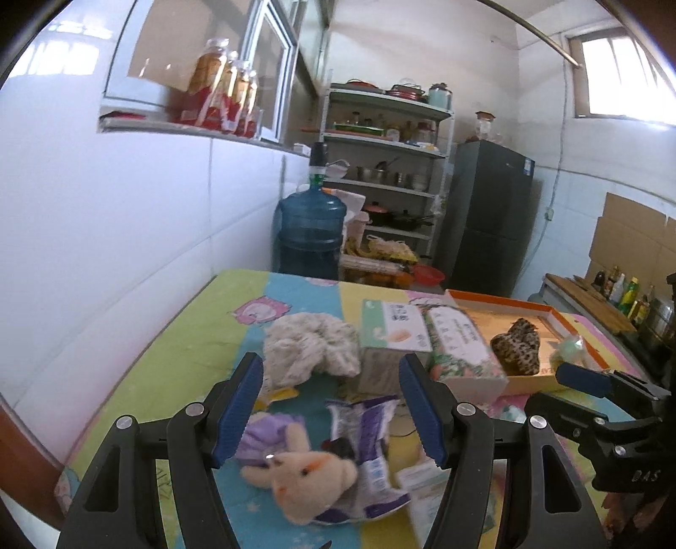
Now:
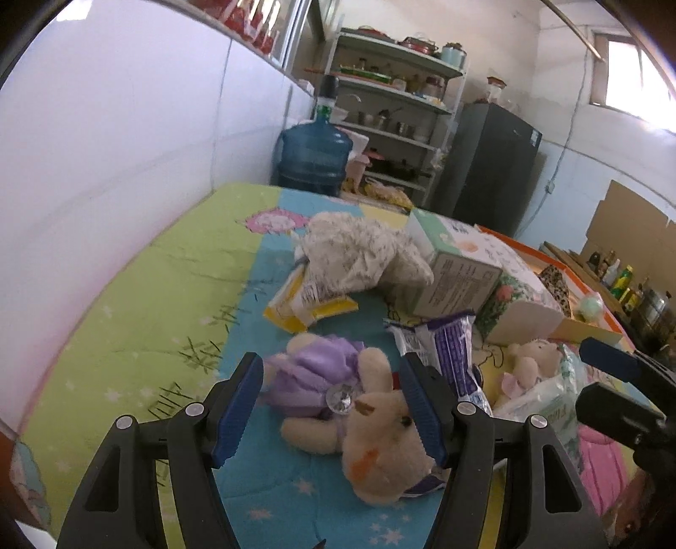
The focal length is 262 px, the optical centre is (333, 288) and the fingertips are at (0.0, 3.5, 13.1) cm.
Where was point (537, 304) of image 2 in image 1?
[468, 378]
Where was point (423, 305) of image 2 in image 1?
[364, 385]
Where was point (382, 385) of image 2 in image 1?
[299, 448]
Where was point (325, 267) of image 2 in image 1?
[272, 368]
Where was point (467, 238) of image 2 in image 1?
[401, 327]
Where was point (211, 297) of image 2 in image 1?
[204, 381]
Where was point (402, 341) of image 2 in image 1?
[335, 417]
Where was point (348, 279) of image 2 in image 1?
[286, 378]
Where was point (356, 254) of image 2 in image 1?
[296, 356]
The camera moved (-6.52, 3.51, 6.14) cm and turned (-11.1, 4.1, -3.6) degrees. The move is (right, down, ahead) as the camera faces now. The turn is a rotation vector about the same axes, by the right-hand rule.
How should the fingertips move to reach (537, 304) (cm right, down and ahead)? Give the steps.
Match in image 1: (468, 378)
Lens distortion: too large to triangulate
Depth by eye ~ 17.0 cm
Right of the camera ~ 17.2 cm
Down from the camera ~ 1.3 cm
From the fingertips = (right, down, depth) - fingertips = (17.2, 1.3, 17.0) - (0.0, 3.5, 13.1) = (17.2, -2.2, 3.9) cm
Between the fingers? no
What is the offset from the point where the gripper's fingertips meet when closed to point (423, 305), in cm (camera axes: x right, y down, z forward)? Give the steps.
Match in image 1: (364, 385)
Lens distortion: small
With the camera's turn undone = (364, 385) rotated by (11.1, -4.1, 3.6) degrees = (340, 331)
Disparity in x = 340 - 423 = -83 px
Pixels from centre = 340 - 333 = 7 px
Depth = (focal length * move right - pixels from centre * move ahead) / disparity = (262 * (-6.52) - 7 * 6.14) / (-83) = (-1708.24 - 42.98) / (-83) = -1751.22 / (-83) = 21.1 cm
Right of the camera ~ 7.6 cm
Down from the camera ~ 1.5 cm
From the fingertips = (right, down, depth) - fingertips = (7.6, 1.5, 21.1) - (0.0, 3.5, 13.1) = (7.6, -2.0, 8.0) cm
Between the fingers? no
